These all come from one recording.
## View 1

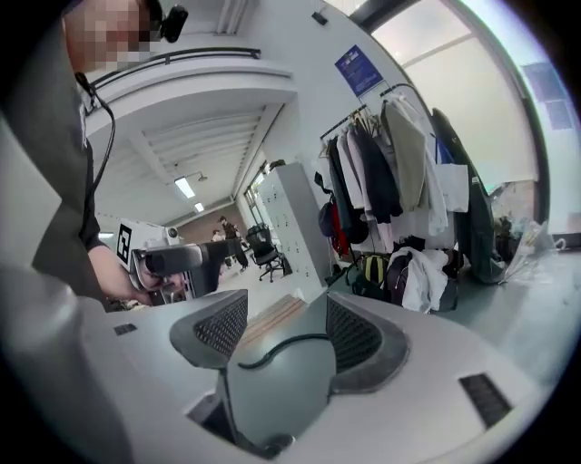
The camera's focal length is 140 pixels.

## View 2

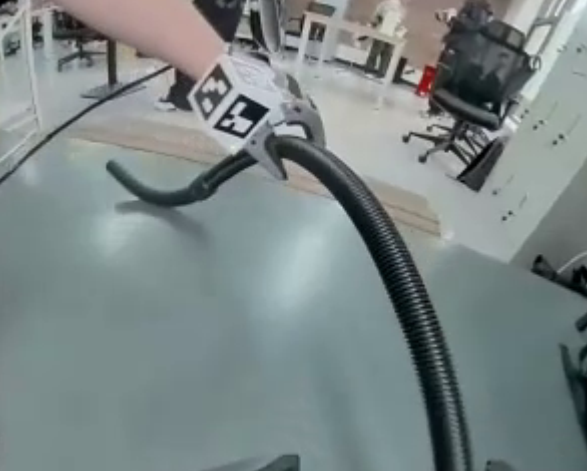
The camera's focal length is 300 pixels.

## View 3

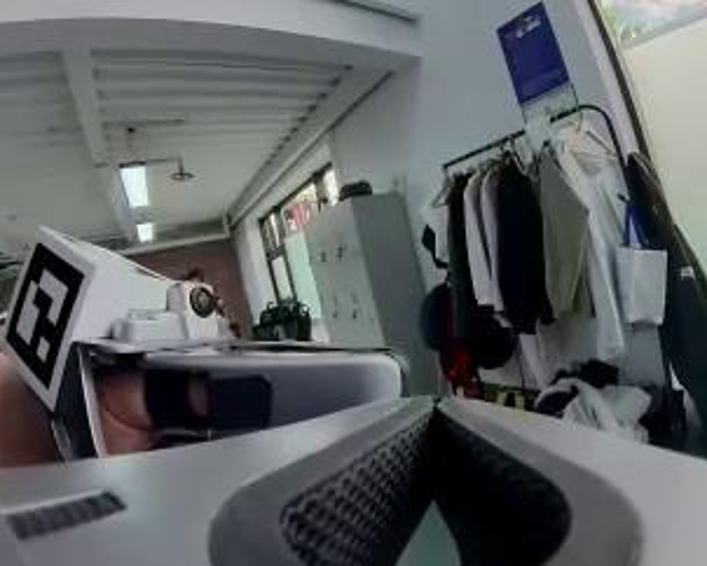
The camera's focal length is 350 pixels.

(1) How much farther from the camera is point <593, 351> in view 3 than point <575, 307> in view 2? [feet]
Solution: 2.9 feet.
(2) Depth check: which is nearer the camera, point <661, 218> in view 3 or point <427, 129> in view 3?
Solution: Point <661, 218> in view 3.
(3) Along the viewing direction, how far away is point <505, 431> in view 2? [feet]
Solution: 1.2 feet.
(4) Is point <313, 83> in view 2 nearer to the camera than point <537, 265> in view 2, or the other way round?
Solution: Point <537, 265> in view 2.
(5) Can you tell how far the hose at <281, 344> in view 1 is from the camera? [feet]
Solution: 3.1 feet.
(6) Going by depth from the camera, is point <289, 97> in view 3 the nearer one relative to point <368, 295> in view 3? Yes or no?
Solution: No.
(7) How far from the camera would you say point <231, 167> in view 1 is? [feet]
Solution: 11.2 feet.
